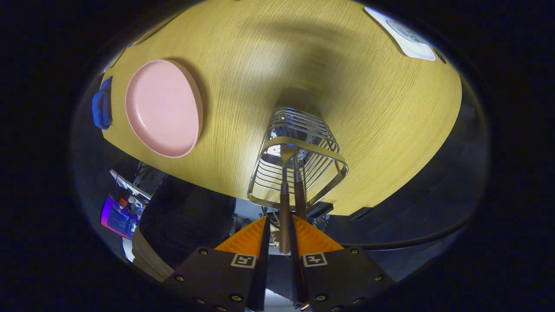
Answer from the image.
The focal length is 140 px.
How far from the camera would you say the wooden bench at <347, 86> is, in metres? 0.146 metres
Is the spot at <352, 134> farther from the camera than the spot at <391, 199>? No
How far is the spot at <391, 199> away from the wooden bench at <347, 86>, in metres? 0.392 metres
Range to the spot at <197, 162>, in metres? 0.279 metres
Which is nearer to us in this shot, the spot at <226, 252> or the spot at <238, 71>? The spot at <226, 252>
